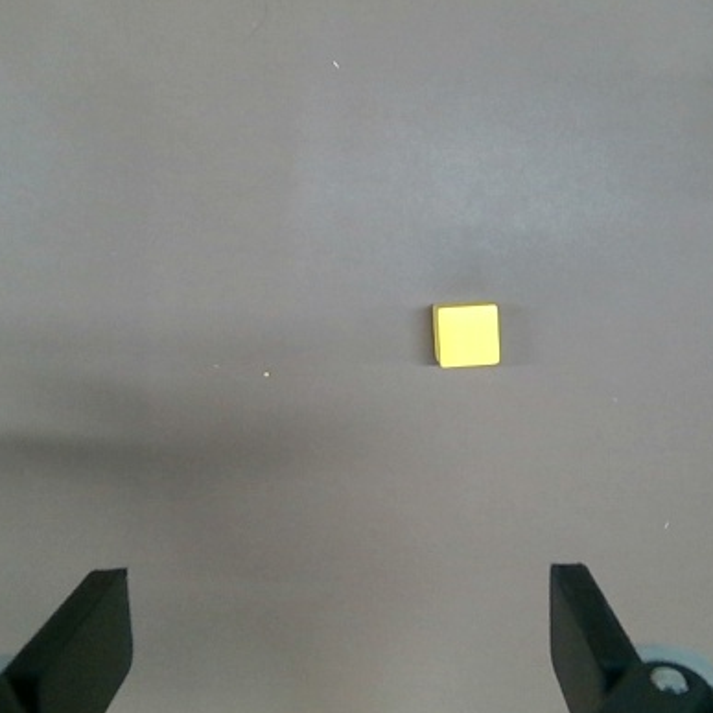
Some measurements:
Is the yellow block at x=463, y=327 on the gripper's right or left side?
right
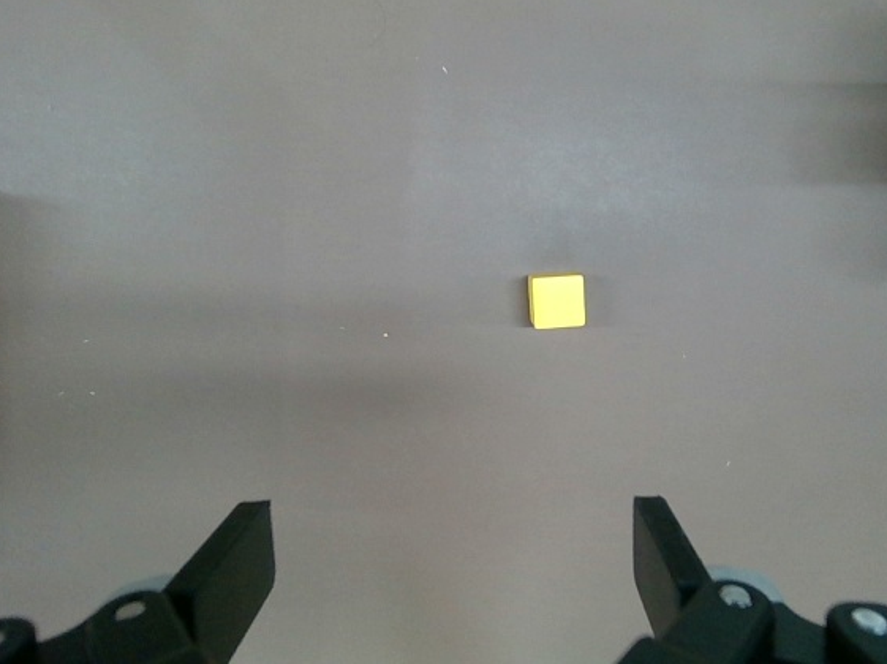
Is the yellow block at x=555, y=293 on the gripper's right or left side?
right
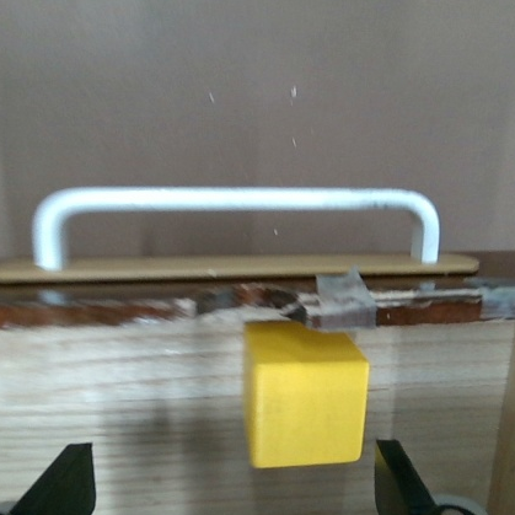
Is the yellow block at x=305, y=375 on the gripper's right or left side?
right
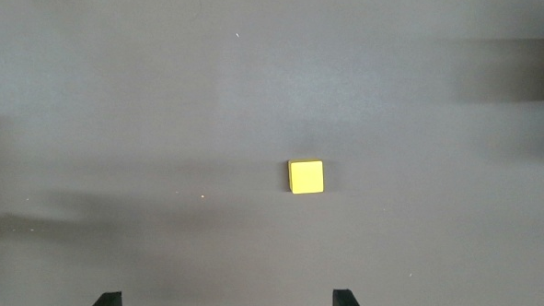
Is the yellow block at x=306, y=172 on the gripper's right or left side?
right
